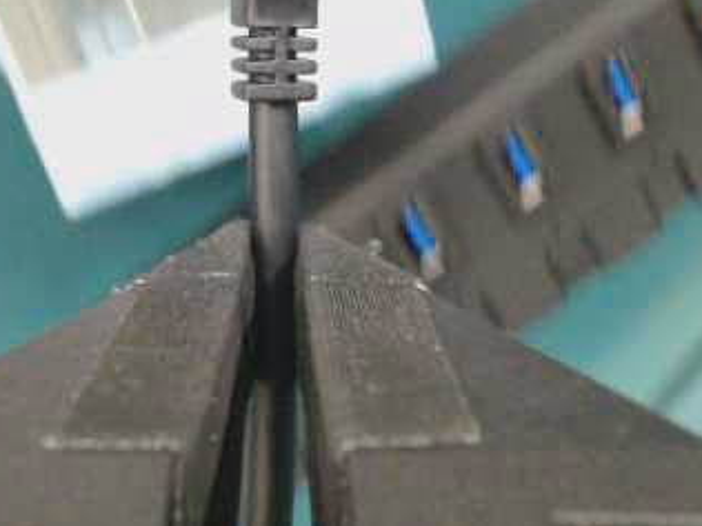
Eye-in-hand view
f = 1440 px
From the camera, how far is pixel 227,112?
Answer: 21.6cm
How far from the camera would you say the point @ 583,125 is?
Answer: 24.7cm
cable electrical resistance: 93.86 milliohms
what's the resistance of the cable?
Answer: the cable's resistance is 93.86 milliohms.
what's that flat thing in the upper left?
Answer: it's a white, flat thing that looks like a sheet of paper or card.
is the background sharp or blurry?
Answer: pretty blurry
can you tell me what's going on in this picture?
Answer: a gripper's two dark jaws are around a black cable, with a dark strip holding blue-and-clear pieces and something flat and white on a teal surface behind it.
